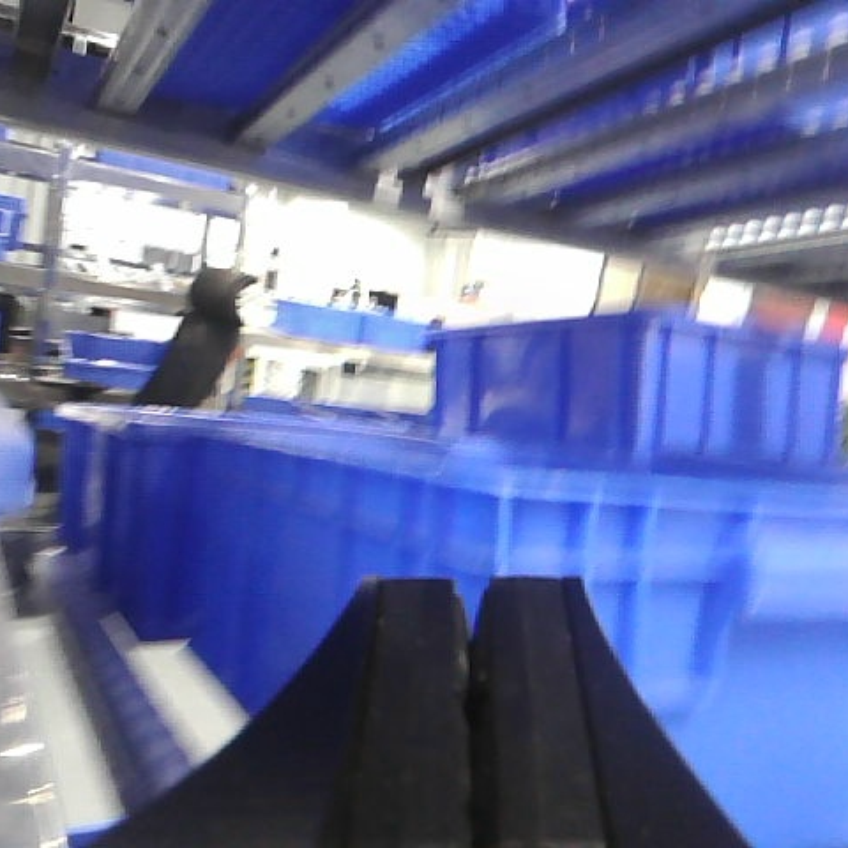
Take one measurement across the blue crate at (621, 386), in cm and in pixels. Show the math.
Physical span ≈ 51.4 cm
Edge pixels: (436, 385), (837, 389)
Apparent span = √((837 − 436)² + (389 − 385)²) = 401 px
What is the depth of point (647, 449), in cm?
89.1
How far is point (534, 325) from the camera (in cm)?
102.6
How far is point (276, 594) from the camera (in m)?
0.465
